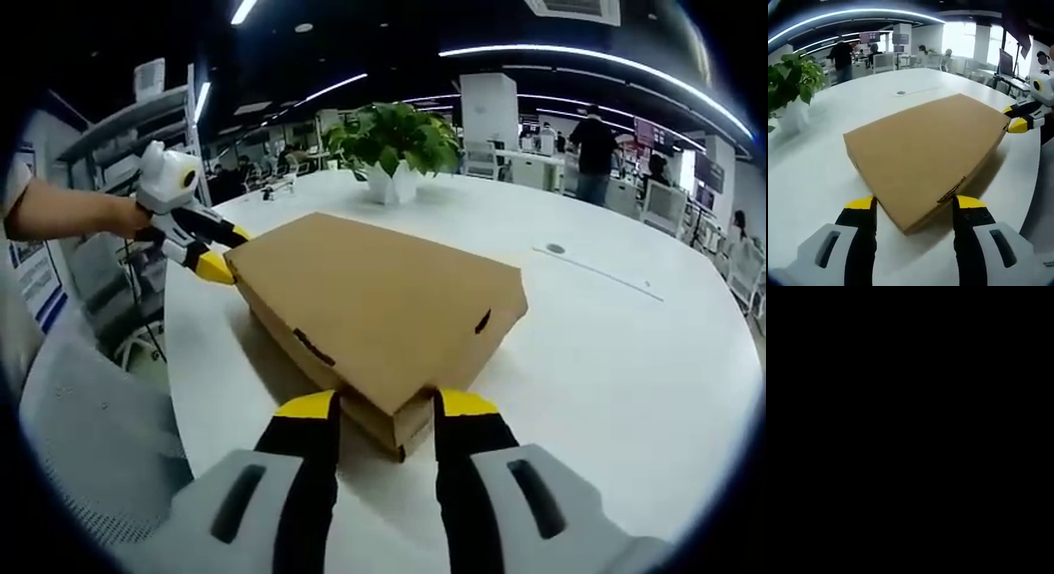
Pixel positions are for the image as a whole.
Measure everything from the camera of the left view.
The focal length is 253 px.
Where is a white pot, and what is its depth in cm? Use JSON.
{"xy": [404, 185], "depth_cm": 66.7}
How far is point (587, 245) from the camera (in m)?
0.400
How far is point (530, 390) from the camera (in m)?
0.181
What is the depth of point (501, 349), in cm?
22.8
